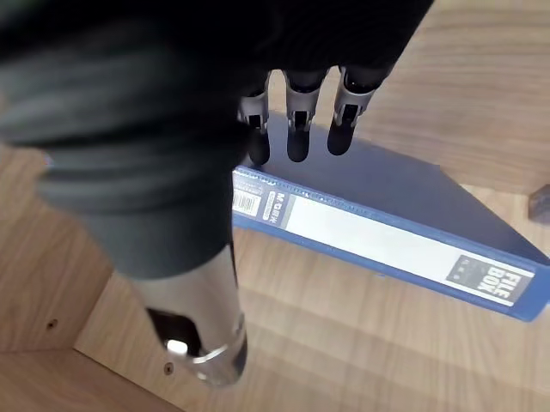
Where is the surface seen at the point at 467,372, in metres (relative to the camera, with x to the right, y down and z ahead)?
(0.226, 0.175, 0.289)

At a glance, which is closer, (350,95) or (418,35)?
(350,95)

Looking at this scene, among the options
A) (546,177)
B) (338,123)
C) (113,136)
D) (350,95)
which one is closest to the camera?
(113,136)

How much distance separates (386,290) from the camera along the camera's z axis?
338mm

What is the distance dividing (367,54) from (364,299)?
1.088ft

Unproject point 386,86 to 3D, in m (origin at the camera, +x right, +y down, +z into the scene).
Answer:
(0.104, -0.112, 0.225)

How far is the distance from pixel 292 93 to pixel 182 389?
0.374 metres

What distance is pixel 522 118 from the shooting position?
8.36 inches

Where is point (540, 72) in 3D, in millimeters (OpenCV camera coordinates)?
(192, -101, 176)

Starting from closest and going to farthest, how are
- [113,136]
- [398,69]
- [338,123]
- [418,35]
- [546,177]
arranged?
[113,136] < [338,123] < [418,35] < [398,69] < [546,177]

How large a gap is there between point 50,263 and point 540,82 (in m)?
0.506

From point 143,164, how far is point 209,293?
3.3cm

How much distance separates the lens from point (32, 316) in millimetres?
319

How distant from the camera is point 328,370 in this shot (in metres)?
0.317

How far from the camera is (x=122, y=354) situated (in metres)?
0.369

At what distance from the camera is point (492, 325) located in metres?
0.301

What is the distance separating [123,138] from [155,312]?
43mm

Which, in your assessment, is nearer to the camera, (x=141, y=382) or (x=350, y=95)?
(x=350, y=95)

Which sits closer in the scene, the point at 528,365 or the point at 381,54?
the point at 381,54

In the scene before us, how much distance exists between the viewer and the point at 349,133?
153 mm

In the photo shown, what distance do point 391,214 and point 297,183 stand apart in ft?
0.177

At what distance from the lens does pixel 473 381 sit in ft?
0.932

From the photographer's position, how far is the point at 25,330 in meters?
0.316
